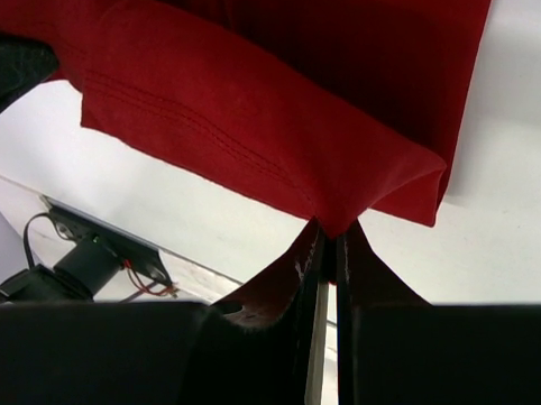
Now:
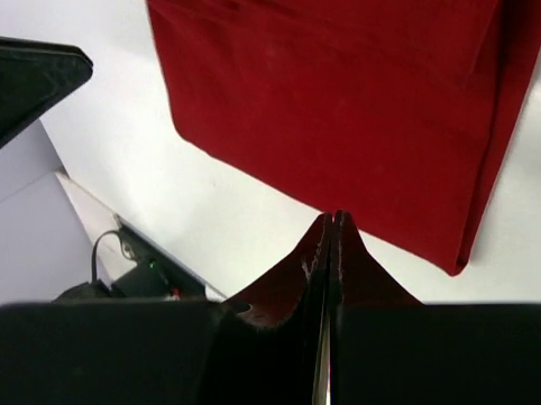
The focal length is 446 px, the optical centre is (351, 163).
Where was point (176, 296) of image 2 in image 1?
[129, 270]
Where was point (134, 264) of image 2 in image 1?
[73, 244]
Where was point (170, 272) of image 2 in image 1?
[117, 244]
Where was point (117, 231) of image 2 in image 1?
[47, 213]
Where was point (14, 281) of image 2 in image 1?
out of view
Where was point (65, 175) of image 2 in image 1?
out of view
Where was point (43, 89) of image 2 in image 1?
moved
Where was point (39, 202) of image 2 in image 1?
out of view
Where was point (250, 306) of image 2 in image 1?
on the gripper
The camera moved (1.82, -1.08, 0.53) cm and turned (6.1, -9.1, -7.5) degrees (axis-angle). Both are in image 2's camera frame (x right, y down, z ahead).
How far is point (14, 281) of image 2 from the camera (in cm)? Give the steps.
Match in image 1: out of view, so can't triangulate
Depth by eye ≈ 75.2 cm
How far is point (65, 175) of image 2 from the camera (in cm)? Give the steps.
Match in image 1: out of view, so can't triangulate
Depth by eye ≈ 72.2 cm
